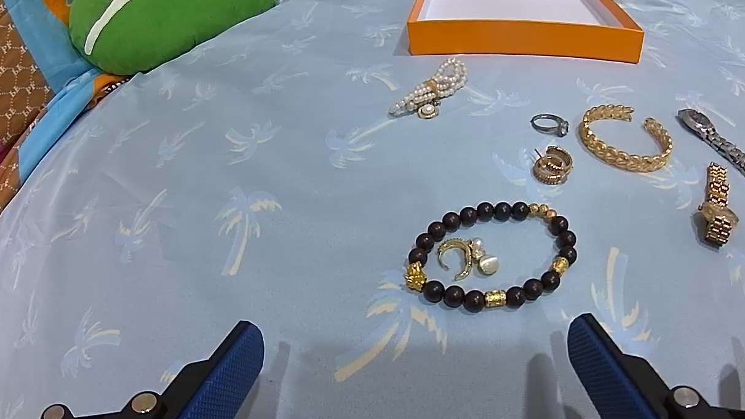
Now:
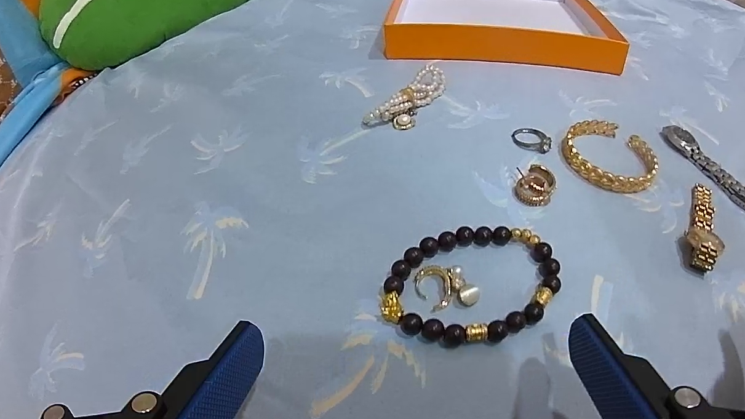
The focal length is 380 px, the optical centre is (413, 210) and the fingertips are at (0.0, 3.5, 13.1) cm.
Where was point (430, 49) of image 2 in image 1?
[453, 44]
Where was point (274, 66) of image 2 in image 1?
[301, 65]
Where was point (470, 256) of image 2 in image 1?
[490, 229]
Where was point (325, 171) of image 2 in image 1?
[353, 158]
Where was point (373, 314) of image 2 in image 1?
[398, 283]
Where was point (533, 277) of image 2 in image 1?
[550, 248]
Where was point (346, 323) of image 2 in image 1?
[371, 293]
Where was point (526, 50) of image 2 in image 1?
[545, 42]
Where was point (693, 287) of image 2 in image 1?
[708, 260]
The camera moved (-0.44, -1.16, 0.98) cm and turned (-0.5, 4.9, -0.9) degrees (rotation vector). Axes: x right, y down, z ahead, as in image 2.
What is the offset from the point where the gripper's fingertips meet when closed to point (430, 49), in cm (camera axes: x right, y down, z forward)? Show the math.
Match in image 1: (453, 44)
Lens distortion: small
With the camera's turn undone = (453, 44) rotated by (0.5, -4.9, 0.9) degrees = (423, 41)
Parallax in y = 41 - 49 = -8 px, too small to triangulate
Depth by eye: about 28.5 cm
Right of the camera: about 1.4 cm
Down from the camera: about -12.9 cm
Offset = (right, down, depth) - fingertips = (1.4, -12.9, 28.5) - (0.0, 3.5, 13.1) = (1.4, -16.4, 15.4) cm
Between the fingers? no
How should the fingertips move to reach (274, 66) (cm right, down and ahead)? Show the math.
Match in image 1: (301, 65)
Lens distortion: too large to triangulate
Depth by eye: about 29.7 cm
Right of the camera: about -12.1 cm
Down from the camera: about -12.4 cm
Offset = (right, down, depth) - fingertips = (-12.1, -12.4, 29.7) - (0.0, 3.5, 13.1) = (-12.1, -15.9, 16.6) cm
Between the fingers? no
